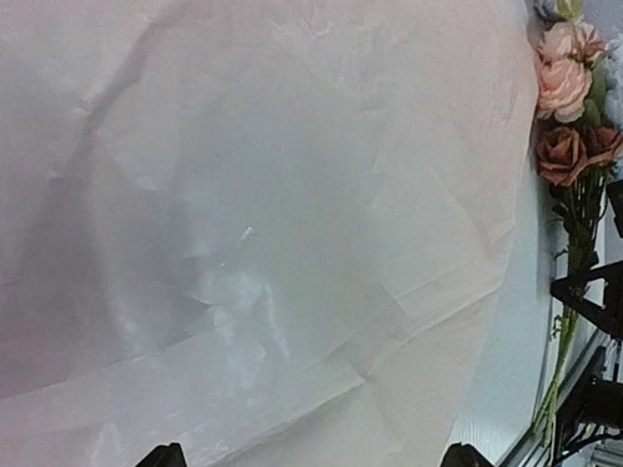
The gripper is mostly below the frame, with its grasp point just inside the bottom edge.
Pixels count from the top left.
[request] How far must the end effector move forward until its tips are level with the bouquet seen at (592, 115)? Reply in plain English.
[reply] Only counting the approach direction, the bouquet seen at (592, 115) is forward of the fingertip plane by 27.3cm.
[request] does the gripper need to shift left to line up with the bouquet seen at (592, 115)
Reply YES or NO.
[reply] NO
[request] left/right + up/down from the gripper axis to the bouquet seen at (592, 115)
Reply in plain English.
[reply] To center the bouquet seen at (592, 115) on the tool axis, the gripper moves 24.3cm to the right and 6.2cm up.
